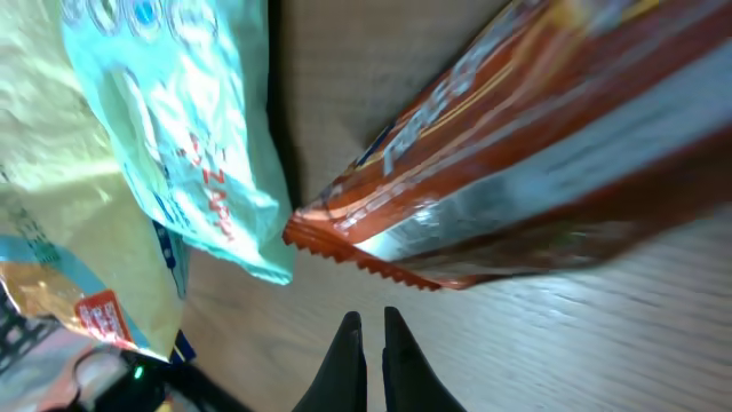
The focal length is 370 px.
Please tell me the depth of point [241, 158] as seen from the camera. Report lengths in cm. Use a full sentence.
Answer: The camera is separated from point [241, 158] by 11.3 cm.
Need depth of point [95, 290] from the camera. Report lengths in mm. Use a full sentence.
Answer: Relative to the camera, point [95, 290] sits at a depth of 169 mm.
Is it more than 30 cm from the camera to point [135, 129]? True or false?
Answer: false
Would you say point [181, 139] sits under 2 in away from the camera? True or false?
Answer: false
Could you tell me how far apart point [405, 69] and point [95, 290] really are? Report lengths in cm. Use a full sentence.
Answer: The segment joining point [405, 69] and point [95, 290] has a length of 17.0 cm.
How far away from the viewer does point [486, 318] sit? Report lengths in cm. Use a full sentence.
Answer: The range from the camera to point [486, 318] is 11.9 cm.
